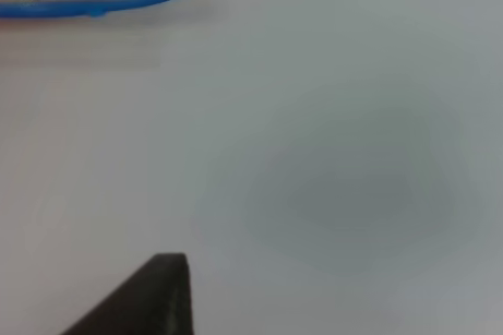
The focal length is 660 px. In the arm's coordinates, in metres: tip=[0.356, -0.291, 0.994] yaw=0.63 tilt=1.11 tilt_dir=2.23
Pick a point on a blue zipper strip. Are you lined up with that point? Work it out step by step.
Blue zipper strip: pixel (33, 9)
Going straight down, the gripper lands: below the picture
Error right in the picture ≈ -0.202 m
Error up in the picture ≈ 0.296 m
Picture right, in the arm's axes = (cos(yaw), sin(yaw)) = (cos(0.63), sin(0.63)) = (0.808, 0.589)
Picture up, in the arm's axes = (-sin(yaw), cos(yaw)) = (-0.589, 0.808)
Move = error right * picture right + error up * picture up = -0.202 * (0.808, 0.589) + 0.296 * (-0.589, 0.808) = (-0.338, 0.120) m
Goal = tip + move = (0.356, -0.291) + (-0.338, 0.120) = (0.018, -0.171) m
Distance to move = sqrt((-0.338)^2 + 0.120^2) = 0.359 m
Lined up (within 0.02 m)? 0.359 >= 0.02, so no
